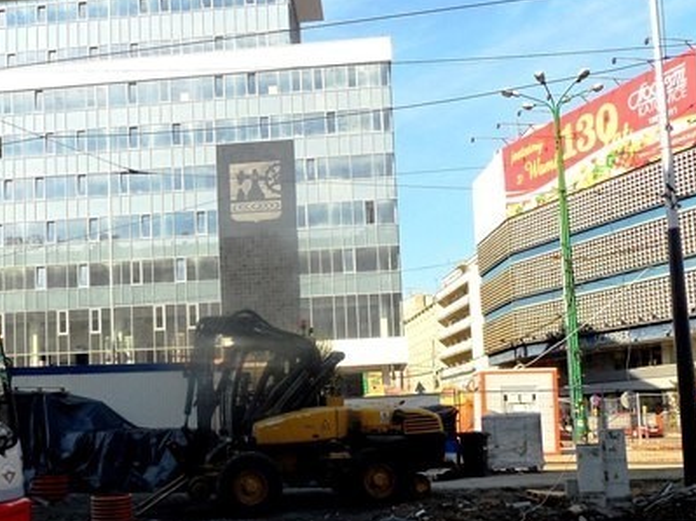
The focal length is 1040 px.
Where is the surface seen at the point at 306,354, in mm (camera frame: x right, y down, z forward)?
(-835, 1859, 20395)

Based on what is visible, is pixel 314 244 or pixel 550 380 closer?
pixel 550 380

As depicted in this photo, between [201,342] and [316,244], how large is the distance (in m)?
48.6

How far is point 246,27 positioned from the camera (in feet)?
248

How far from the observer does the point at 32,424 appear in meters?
25.1

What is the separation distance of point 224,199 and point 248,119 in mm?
5814

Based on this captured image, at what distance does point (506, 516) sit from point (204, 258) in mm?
54258

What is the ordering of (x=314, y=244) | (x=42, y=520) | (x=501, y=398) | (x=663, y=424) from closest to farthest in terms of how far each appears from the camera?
(x=42, y=520) < (x=501, y=398) < (x=663, y=424) < (x=314, y=244)

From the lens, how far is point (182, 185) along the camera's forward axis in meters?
70.6

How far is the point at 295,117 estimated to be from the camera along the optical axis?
230 feet

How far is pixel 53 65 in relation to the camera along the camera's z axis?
72821mm

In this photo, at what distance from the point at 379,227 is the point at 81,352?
2254cm

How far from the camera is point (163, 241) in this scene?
70527mm

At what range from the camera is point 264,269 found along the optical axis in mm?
70398

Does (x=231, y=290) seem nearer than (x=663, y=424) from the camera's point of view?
No

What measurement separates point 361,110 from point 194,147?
11566 mm

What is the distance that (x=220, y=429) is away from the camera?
2016 centimetres

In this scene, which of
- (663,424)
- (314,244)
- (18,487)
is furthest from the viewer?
(314,244)

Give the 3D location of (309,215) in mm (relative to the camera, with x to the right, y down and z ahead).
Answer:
(-2629, -3024, 69951)

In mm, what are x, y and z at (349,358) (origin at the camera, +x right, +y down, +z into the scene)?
(73, 6398, 67838)

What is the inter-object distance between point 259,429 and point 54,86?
57.2 m

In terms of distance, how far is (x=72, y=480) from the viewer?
23967 mm

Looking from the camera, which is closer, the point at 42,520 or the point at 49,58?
the point at 42,520
